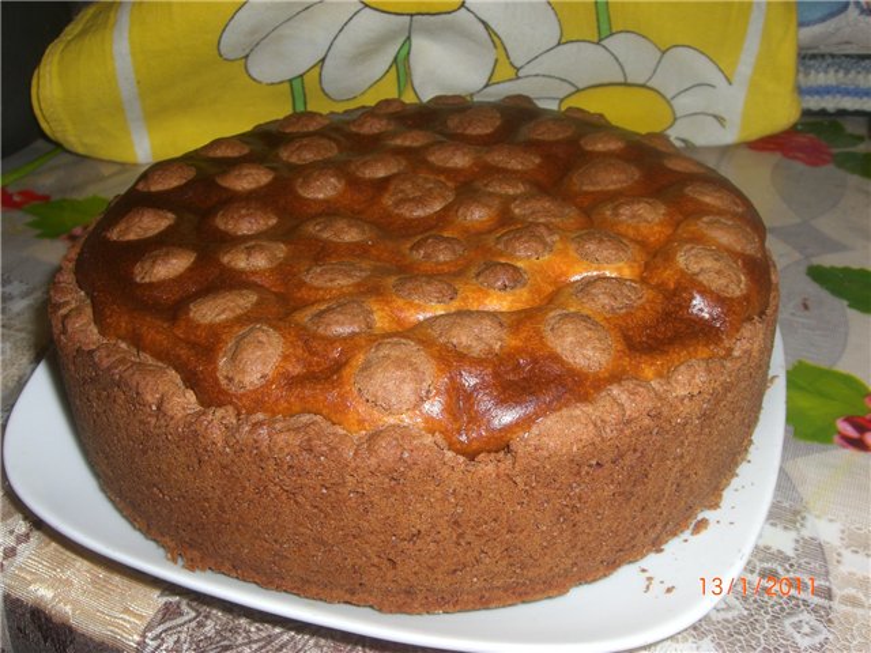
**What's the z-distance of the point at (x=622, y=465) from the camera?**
46.6 centimeters

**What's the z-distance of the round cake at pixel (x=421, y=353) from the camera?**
46.0 centimeters

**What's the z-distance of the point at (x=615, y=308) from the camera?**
48.5 centimeters

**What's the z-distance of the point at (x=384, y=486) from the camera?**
44.7 centimeters

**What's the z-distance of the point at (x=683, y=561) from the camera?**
48.2 centimeters

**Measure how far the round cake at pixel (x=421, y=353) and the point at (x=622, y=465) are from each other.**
7.7 centimeters

